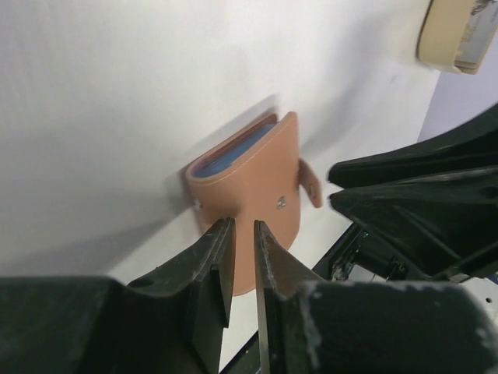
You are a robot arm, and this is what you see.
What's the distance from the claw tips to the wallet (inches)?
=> 0.9 inches away.
